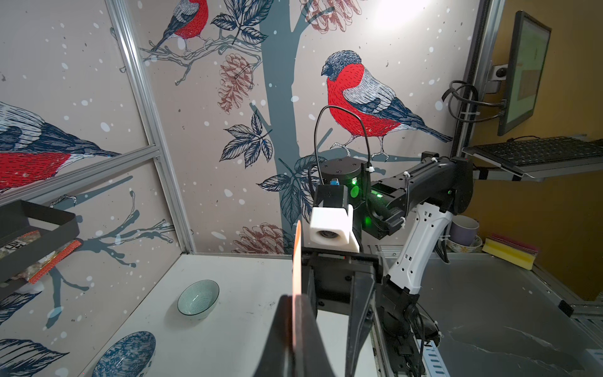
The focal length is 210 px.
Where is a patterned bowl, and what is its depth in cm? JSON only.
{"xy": [198, 300], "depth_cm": 64.6}
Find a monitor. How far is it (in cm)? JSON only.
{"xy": [530, 33], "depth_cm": 47.0}
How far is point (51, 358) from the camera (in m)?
0.487
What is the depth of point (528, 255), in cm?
70.5
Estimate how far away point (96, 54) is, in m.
0.580
